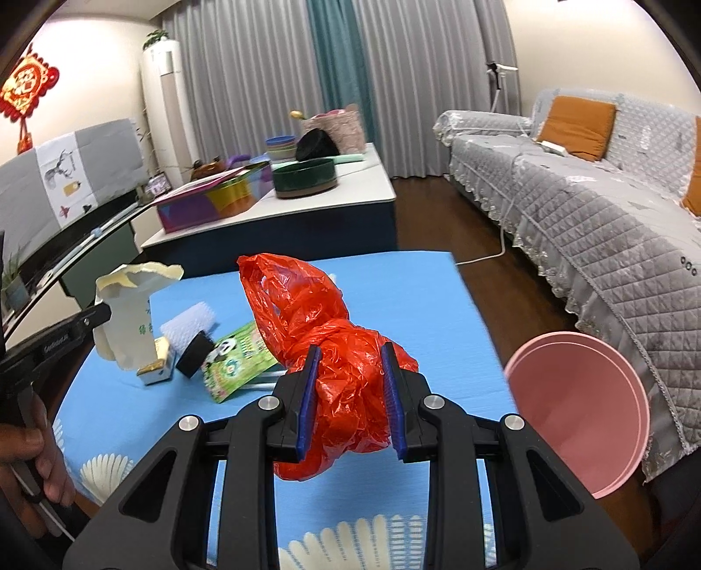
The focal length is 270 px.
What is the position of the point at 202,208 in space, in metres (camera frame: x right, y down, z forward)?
(-0.308, -0.166, 0.482)

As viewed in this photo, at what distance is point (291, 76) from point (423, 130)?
1.18 m

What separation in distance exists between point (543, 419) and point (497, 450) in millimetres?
477

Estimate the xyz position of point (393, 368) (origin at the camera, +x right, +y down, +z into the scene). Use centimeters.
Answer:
(1.6, 3.1, 9.7)

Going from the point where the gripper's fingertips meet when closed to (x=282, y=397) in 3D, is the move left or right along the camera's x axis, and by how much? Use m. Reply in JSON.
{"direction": "left", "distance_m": 0.024}

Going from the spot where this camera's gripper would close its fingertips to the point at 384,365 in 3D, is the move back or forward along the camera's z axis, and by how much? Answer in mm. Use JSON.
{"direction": "back", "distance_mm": 24}

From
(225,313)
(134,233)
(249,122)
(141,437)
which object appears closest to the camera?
(141,437)

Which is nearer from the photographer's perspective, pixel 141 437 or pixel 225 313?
pixel 141 437

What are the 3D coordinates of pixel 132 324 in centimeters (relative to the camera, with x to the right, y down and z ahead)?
(-22.9, 3.8, 21.2)

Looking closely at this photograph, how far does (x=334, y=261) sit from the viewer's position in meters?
0.48

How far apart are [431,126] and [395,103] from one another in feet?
1.14

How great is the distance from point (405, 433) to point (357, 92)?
224.9 centimetres

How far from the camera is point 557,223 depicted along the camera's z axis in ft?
1.98

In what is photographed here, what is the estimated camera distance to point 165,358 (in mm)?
296

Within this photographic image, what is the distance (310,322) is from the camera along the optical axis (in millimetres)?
142

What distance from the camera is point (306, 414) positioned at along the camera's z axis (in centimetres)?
7.7

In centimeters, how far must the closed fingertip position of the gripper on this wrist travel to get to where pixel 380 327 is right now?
20.6

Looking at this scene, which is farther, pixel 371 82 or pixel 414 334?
pixel 371 82

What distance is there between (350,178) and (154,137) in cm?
200.9

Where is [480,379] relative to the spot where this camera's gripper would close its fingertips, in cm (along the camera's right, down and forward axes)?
(13.3, 5.8, 11.4)

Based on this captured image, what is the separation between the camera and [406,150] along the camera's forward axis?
6.581ft

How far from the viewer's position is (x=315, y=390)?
0.10m

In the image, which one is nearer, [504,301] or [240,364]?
[240,364]

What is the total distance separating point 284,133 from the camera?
194.6 cm

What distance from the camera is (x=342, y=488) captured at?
17.8 centimetres

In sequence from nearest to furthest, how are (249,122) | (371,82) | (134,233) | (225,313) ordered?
(225,313), (134,233), (371,82), (249,122)

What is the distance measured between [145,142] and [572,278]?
8.683 feet
